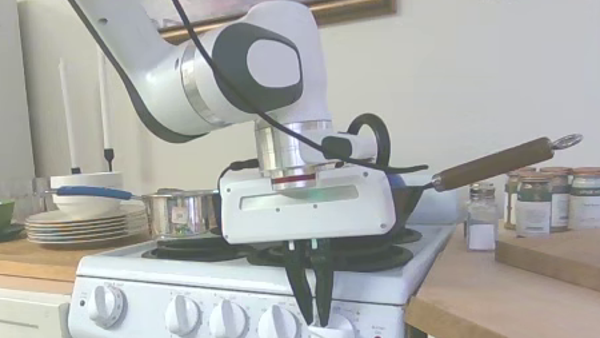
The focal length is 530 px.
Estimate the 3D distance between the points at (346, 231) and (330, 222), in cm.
2.0
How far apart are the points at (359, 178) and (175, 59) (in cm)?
21.9
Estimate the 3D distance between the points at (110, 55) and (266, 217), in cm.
23.9
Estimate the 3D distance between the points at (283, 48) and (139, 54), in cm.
15.1
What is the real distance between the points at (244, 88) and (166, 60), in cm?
10.6
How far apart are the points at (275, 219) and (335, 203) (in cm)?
7.3
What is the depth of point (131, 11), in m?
0.529
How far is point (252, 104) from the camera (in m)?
0.486
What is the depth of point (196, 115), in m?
0.518
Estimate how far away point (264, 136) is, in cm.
56.3
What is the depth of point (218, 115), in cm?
50.4
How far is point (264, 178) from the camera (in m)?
0.594
